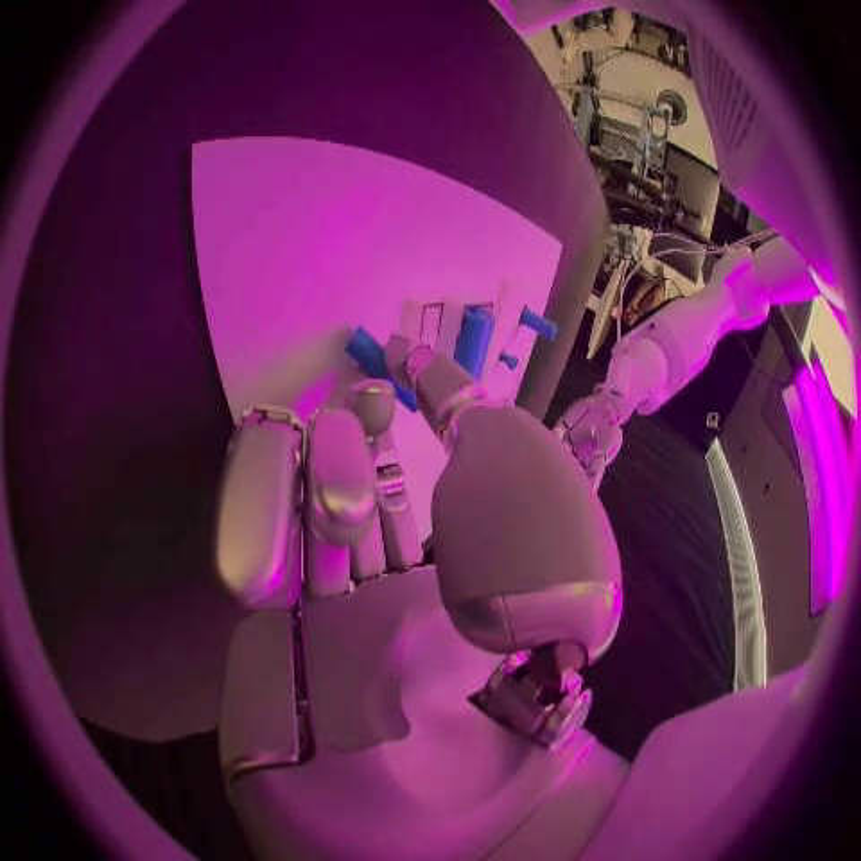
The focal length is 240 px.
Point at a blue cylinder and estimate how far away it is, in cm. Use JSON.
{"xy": [542, 327], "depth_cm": 24.5}
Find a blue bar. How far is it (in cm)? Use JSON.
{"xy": [476, 327], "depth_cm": 16.6}
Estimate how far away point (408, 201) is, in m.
0.11
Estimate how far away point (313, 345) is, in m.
0.12
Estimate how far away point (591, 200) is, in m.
0.30
